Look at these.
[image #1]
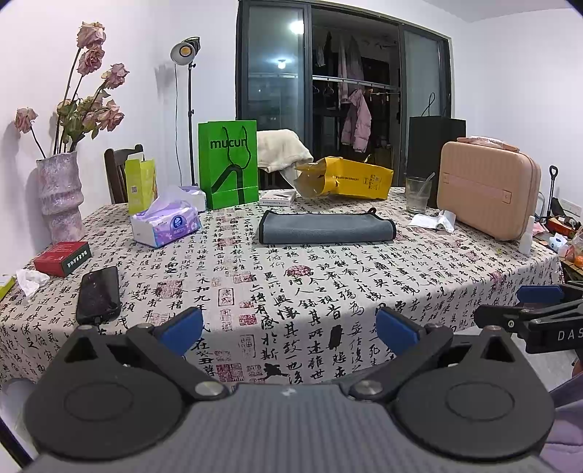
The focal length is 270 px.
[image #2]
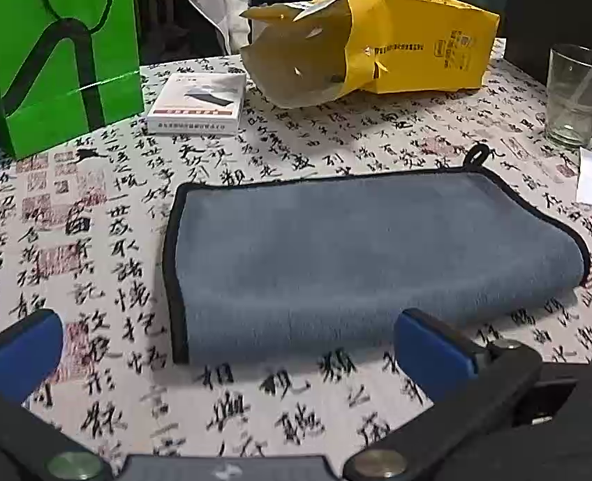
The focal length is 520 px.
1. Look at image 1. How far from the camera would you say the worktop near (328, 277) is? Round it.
43 centimeters.
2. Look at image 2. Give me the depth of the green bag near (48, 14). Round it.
43 centimeters.
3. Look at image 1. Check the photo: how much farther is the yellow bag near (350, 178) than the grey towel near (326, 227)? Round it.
22 centimeters.
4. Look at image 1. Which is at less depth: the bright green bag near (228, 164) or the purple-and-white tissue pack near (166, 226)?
The purple-and-white tissue pack.
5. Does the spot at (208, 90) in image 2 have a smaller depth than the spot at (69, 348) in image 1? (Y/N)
N.
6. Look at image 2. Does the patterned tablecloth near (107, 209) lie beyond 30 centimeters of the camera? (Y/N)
Y.
